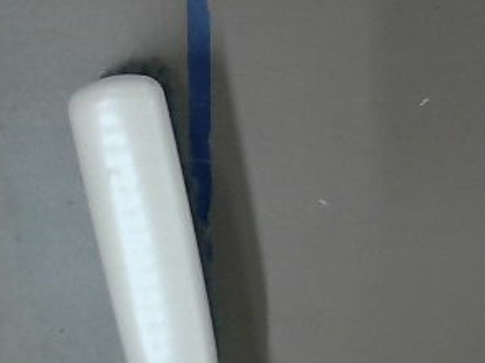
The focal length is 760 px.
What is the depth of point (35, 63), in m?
0.341
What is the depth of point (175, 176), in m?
0.291
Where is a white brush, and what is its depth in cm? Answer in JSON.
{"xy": [119, 115], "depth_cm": 28.5}
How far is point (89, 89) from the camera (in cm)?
28.7
